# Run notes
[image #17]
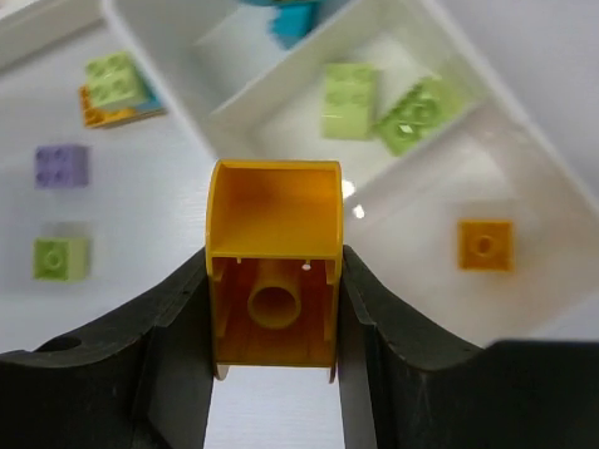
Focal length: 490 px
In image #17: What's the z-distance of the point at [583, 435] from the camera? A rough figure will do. The point at [583, 435] appears at a camera distance of 31 mm.
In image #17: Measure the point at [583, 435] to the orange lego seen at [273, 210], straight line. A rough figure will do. The direct distance between the point at [583, 435] and the orange lego seen at [273, 210] works out to 105 mm.
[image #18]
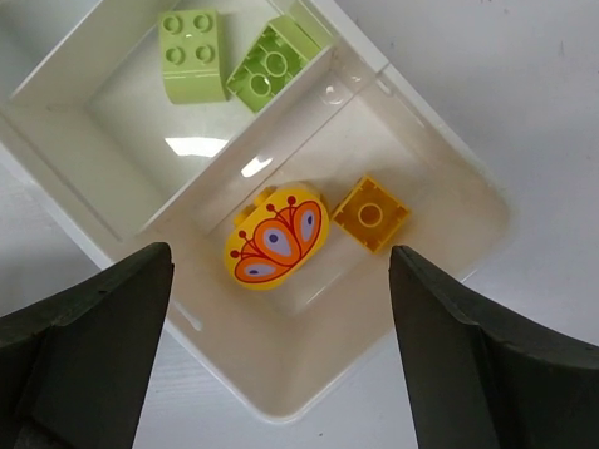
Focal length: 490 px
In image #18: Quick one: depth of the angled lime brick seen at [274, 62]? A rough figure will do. The angled lime brick seen at [274, 62] appears at a camera distance of 256 mm.
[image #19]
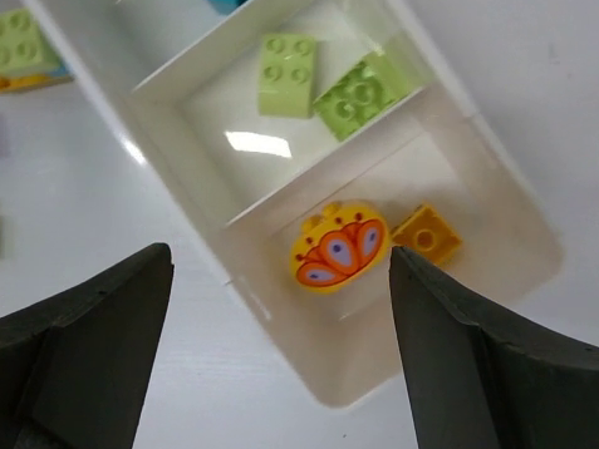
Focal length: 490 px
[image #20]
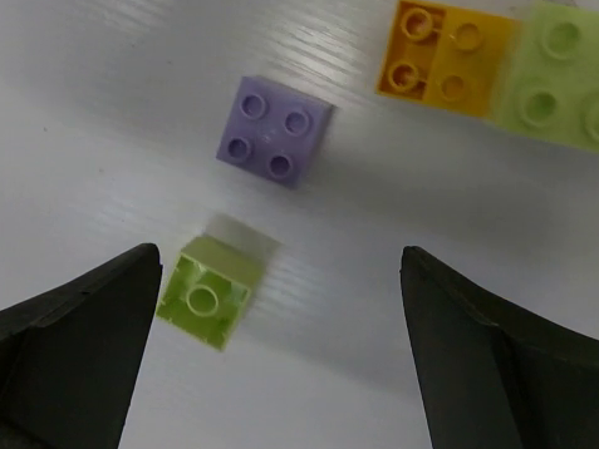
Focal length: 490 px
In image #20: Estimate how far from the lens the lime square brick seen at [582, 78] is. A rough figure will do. Looking through the camera, the lime square brick seen at [582, 78] is about 114 mm away.
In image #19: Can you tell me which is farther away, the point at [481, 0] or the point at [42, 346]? Seen from the camera, of the point at [481, 0] and the point at [42, 346] the further one is the point at [481, 0].
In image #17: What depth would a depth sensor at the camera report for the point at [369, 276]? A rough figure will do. The point at [369, 276] lies at roughly 117 mm from the camera.
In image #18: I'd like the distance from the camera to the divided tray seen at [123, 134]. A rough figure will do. The image puts the divided tray seen at [123, 134] at a depth of 289 mm.
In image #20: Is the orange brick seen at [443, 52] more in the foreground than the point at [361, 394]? Yes
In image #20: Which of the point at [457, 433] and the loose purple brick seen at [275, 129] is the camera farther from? Ranking the point at [457, 433] and the loose purple brick seen at [275, 129] by depth, the farther comes out as the loose purple brick seen at [275, 129].
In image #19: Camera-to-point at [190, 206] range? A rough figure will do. The point at [190, 206] appears at a camera distance of 244 mm.
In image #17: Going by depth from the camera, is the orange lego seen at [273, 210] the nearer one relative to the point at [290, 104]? Yes
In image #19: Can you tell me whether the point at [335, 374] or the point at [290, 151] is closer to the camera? The point at [335, 374] and the point at [290, 151] differ in depth, and the closer of them is the point at [335, 374].
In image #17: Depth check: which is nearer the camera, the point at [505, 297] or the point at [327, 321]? For the point at [505, 297] versus the point at [327, 321], closer to the camera is the point at [327, 321].
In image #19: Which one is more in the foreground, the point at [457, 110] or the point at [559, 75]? The nearer to the camera, of the point at [457, 110] and the point at [559, 75], is the point at [457, 110].
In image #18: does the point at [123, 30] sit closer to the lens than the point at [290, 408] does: No
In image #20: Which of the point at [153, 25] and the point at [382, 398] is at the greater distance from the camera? Between the point at [153, 25] and the point at [382, 398], the more distant from the lens is the point at [382, 398].
